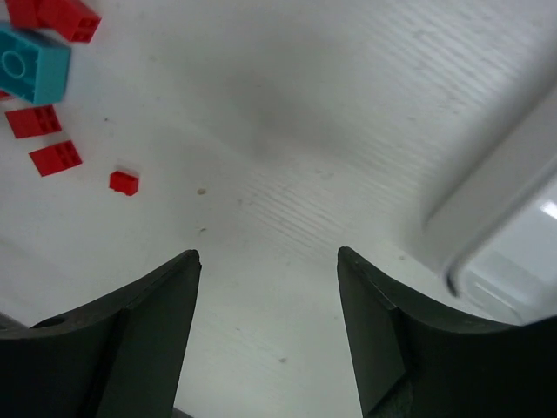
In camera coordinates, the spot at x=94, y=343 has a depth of 0.065 metres.
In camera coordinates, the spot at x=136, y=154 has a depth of 0.209 metres.
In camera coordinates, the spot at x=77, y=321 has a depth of 0.074 metres.
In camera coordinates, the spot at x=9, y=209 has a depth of 0.244 metres.
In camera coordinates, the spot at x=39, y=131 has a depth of 0.197 metres.
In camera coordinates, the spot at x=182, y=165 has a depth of 0.206 metres.
